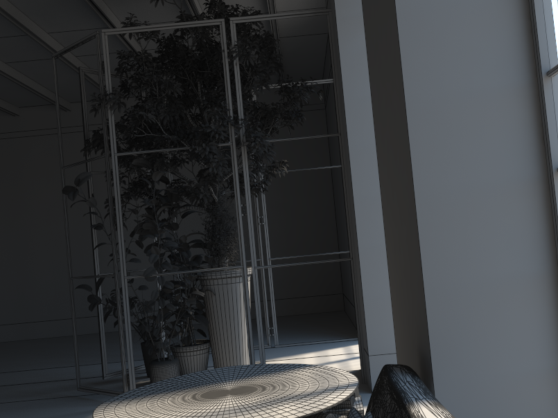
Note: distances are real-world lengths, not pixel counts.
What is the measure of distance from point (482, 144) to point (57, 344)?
31.1 feet

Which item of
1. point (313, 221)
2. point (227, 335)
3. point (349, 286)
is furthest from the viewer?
point (313, 221)

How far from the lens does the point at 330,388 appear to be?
3.80 metres

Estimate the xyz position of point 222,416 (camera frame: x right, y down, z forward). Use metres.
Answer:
(-0.31, 1.16, 3.43)

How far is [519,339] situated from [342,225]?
7.31m

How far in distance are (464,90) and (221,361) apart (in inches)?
178

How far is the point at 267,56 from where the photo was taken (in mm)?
6245

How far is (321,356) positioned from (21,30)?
5.27 m

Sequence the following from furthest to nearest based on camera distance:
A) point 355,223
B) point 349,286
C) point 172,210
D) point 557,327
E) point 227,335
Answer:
point 349,286 → point 172,210 → point 227,335 → point 355,223 → point 557,327

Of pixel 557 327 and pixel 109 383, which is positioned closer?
pixel 557 327

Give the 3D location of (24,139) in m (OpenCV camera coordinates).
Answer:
(-4.74, -1.30, 11.67)

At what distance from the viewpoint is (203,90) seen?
653cm

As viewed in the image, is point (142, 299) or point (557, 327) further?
point (142, 299)

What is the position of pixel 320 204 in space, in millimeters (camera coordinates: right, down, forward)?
(774, -83, 11387)

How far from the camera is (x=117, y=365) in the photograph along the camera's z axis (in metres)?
7.65

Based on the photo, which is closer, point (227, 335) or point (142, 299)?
point (227, 335)

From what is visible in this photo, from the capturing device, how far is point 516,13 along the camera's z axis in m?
2.45

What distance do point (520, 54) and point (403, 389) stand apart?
1399 mm

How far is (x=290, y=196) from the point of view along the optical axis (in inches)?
450

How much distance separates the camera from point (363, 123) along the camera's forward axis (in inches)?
204

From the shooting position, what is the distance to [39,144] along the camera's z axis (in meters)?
11.6

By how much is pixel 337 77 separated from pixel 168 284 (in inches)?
97.0

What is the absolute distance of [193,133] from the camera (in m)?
6.74
